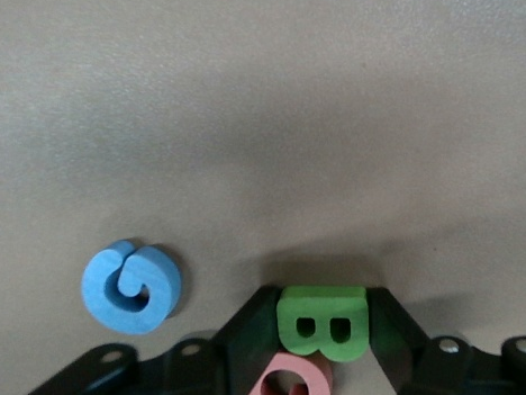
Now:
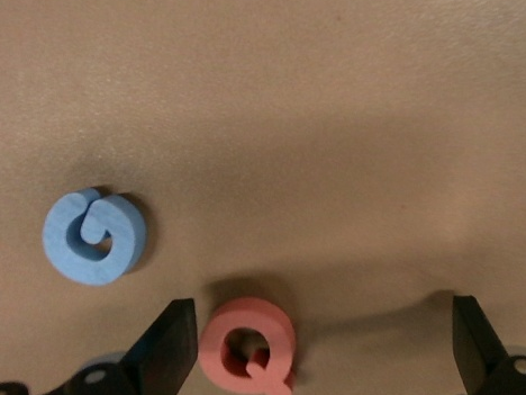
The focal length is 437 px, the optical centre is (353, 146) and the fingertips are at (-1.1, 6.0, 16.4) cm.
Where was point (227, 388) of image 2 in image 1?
out of view
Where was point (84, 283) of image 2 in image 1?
[126, 332]
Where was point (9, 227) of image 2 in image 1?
[48, 281]
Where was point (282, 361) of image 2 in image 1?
out of view
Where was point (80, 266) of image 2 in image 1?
[120, 317]
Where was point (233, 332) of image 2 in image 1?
[272, 373]
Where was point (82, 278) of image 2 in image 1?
[123, 328]
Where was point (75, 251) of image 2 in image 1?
[114, 304]
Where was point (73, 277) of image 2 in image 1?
[114, 327]
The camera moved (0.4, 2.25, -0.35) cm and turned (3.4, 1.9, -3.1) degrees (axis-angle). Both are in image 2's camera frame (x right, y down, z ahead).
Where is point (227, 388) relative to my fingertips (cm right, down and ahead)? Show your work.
Match in image 1: out of view, so can't triangulate
Depth: about 14.5 cm
Right of the camera = (x - centre x) * depth / focal length = (227 - 353) * 14.5 / 437 = -4.2 cm
Down from the camera = (y - centre y) * depth / focal length = (388 - 146) * 14.5 / 437 = 8.0 cm
Offset = (right, down, depth) - fingertips = (-4.2, 8.0, 14.5) - (-1.1, 6.0, 16.4) = (-3.1, 2.0, -1.9) cm
If I closed now, would that point be between the fingertips? no
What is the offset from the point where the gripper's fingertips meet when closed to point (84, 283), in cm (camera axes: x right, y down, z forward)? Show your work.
Match in image 1: (126, 332)
Lens distortion: small
With the camera's turn undone = (126, 332) rotated by (-3.4, -1.9, 3.1) degrees = (90, 354)
Shift in y = 354 - 283 = 71 px
Pixels from centre = 354 - 146 = 208 px
Depth = (focal length * move down - pixels from centre * move ahead) / shift = (437 * 2.25 - 208 * (-0.35)) / 71 = (983.25 - (-72.8)) / 71 = 1056.05 / 71 = 14.9 cm
Right of the camera = (x - centre x) * depth / focal length = (84 - 353) * 14.9 / 437 = -9.2 cm
Down from the camera = (y - centre y) * depth / focal length = (283 - 146) * 14.9 / 437 = 4.7 cm
Offset = (right, down, depth) - fingertips = (-9.2, 4.7, 14.9) - (-1.1, 6.0, 16.4) = (-8.1, -1.3, -1.5) cm
If I closed now, would that point be between the fingertips? no
